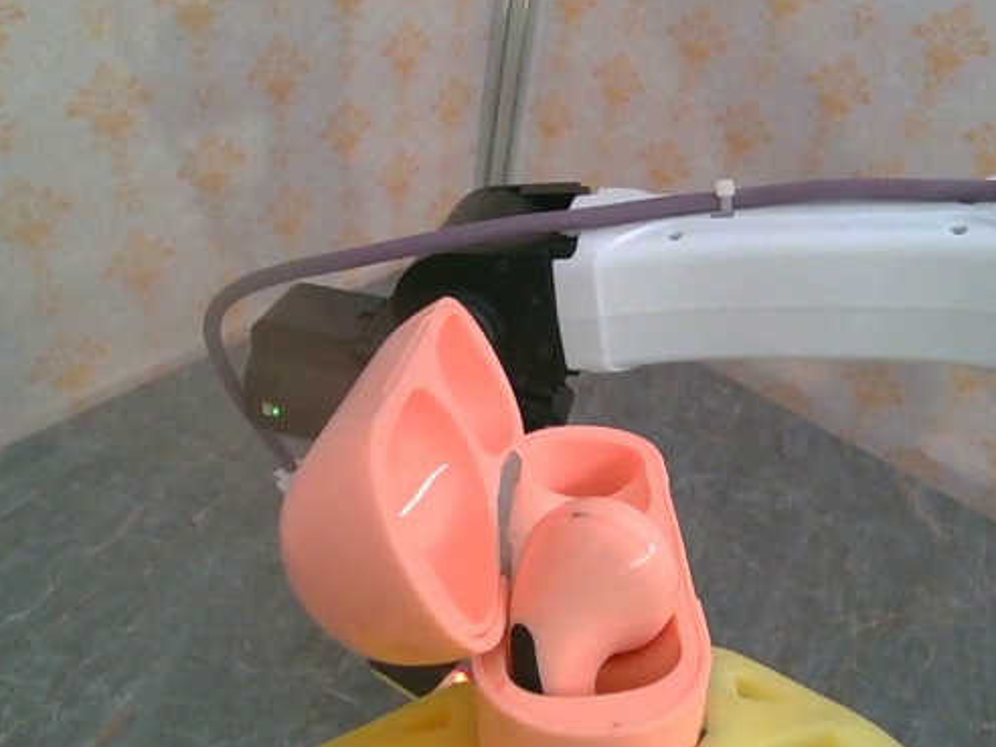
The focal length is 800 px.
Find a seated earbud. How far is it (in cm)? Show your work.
Location: (586, 579)
Opposite edges: (533, 637), (656, 526)
Span in the image = √((656 − 533)² + (637 − 526)²) = 166 px
True span ≈ 1.4 cm
Depth = focal length × true span ÷ span in the image = 800 × 1.4 ÷ 166 = 6.7 cm
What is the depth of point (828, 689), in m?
0.549
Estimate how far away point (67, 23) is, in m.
0.501
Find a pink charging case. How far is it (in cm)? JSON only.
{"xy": [586, 737], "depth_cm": 6.1}
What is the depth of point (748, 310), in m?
0.285
